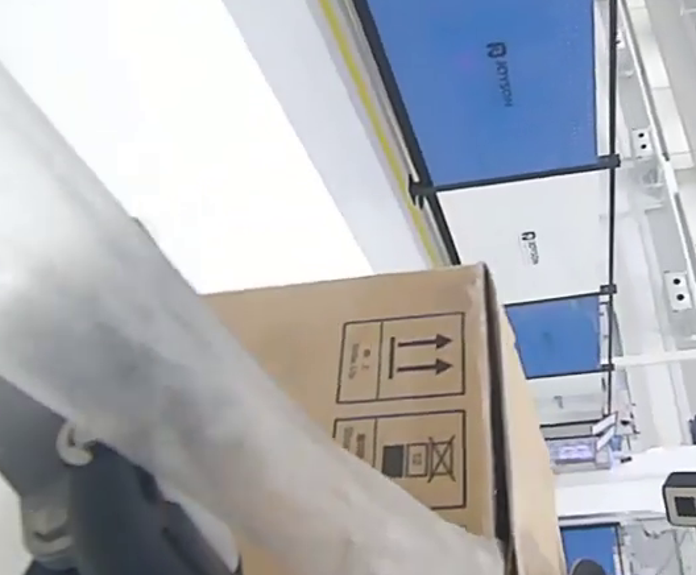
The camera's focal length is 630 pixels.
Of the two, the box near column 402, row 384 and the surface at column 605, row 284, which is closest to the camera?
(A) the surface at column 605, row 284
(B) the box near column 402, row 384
B
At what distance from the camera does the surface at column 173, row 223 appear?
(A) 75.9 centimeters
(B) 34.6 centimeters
B
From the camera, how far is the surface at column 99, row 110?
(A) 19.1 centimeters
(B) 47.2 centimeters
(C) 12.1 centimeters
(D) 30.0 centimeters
D
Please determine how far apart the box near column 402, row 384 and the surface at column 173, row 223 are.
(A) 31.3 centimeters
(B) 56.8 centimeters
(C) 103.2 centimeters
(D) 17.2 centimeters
D
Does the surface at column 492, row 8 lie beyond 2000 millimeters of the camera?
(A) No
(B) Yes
B
